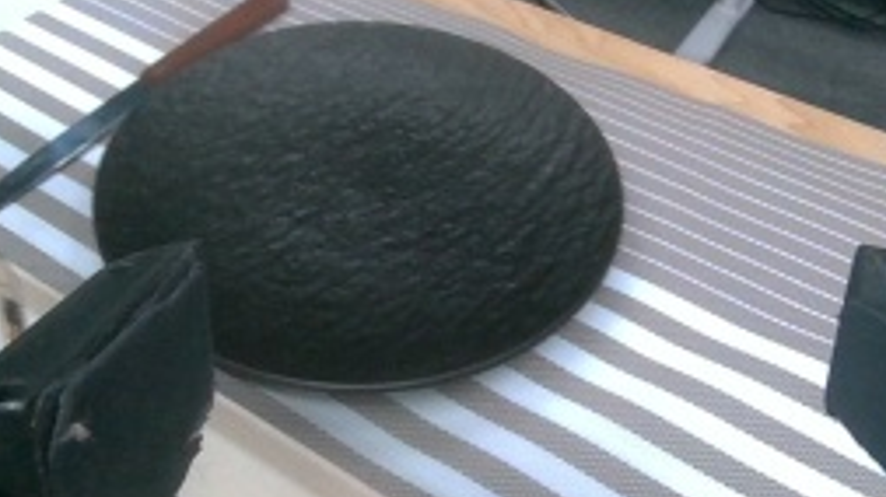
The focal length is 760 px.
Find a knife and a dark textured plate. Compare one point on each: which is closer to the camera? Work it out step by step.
Knife: at (267, 5), depth ≈ 40.7 cm
Dark textured plate: at (386, 176), depth ≈ 32.5 cm
Comparison: 32.5 < 40.7
Answer: dark textured plate
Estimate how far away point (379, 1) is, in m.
0.445
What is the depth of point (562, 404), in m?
0.266
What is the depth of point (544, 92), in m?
0.350
